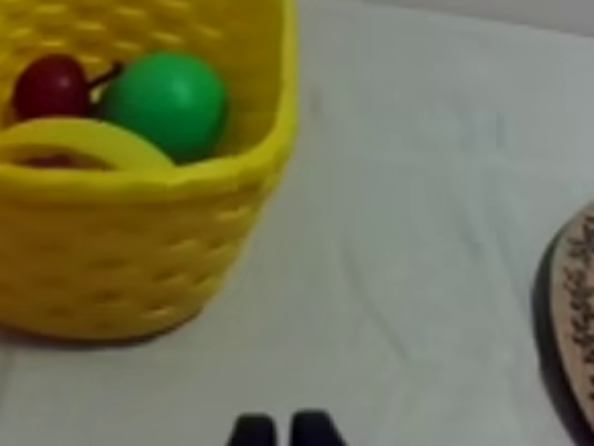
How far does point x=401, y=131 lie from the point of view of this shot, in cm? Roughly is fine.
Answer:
roughly 51 cm
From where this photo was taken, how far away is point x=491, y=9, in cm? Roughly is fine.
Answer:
roughly 66 cm
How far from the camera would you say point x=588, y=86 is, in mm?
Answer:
roughly 590 mm
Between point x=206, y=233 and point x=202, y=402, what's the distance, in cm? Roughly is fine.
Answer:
roughly 8 cm
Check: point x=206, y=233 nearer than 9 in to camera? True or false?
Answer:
false
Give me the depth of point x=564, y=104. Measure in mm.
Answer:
roughly 564 mm
